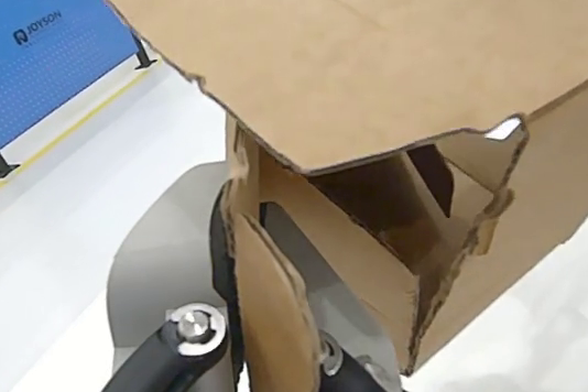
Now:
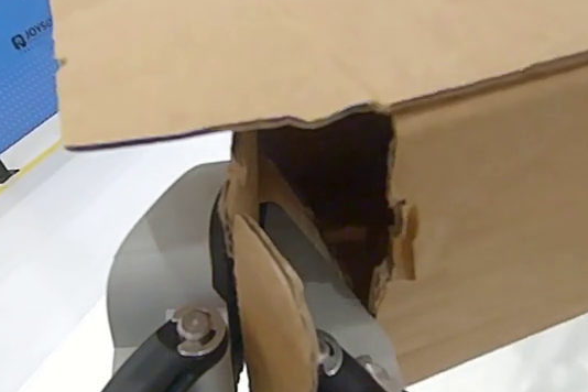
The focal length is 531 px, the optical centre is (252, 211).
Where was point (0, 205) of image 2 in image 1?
[1, 199]
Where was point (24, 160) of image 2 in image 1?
[25, 155]
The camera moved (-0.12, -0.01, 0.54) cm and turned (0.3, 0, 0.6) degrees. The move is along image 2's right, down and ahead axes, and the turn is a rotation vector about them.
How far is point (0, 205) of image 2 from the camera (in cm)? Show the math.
Match in image 1: (1, 199)
Lens distortion: small
Corrected for the turn = (1, 199) rotated by (-0.3, 0, -0.6) degrees = (1, 204)
Parallax in x = 1 - 0 = 1 px, too small to triangulate
Depth by eye ≈ 270.3 cm
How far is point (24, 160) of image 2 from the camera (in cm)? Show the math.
Match in image 1: (25, 155)
Lens distortion: small
Corrected for the turn = (25, 155) rotated by (-0.3, 0, -0.6) degrees = (25, 160)
Parallax in x = 25 - 24 = 1 px, too small to triangulate
Depth by eye ≈ 301.8 cm
